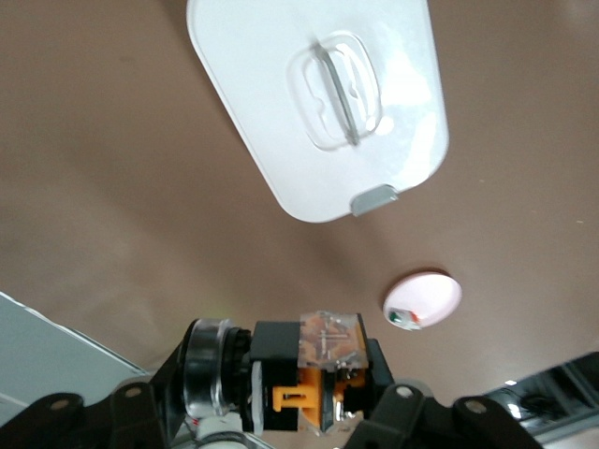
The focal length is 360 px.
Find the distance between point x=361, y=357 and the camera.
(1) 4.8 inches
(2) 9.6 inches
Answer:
1
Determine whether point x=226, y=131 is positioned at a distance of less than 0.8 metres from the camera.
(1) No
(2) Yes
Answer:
2
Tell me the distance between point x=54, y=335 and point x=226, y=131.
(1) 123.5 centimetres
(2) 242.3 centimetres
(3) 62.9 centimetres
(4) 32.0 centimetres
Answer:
3
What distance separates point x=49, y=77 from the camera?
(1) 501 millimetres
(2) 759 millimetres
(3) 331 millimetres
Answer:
1
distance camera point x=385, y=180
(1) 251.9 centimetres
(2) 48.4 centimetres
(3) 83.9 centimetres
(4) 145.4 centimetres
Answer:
2
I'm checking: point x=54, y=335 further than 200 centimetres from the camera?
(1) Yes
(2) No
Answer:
2
